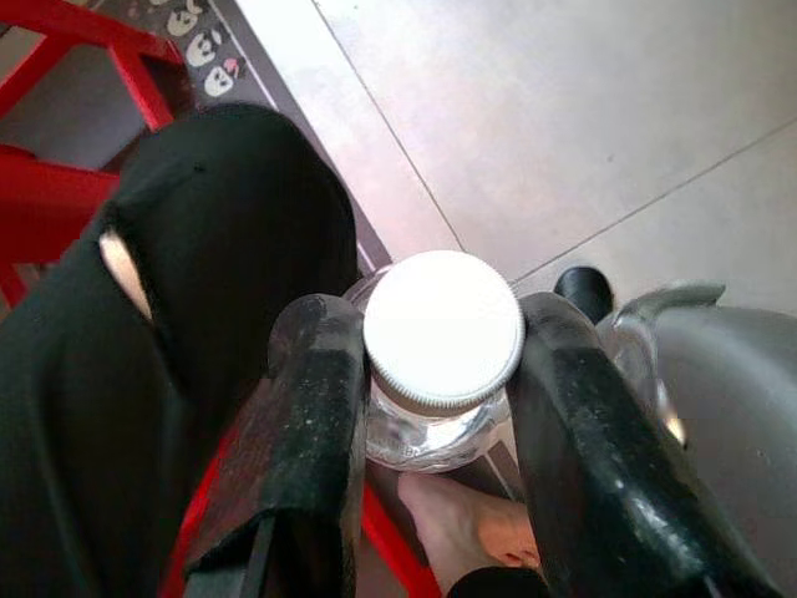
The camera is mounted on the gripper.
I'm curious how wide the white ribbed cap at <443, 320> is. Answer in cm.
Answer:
2.9 cm
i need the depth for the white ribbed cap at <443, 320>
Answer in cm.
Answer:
8.7 cm
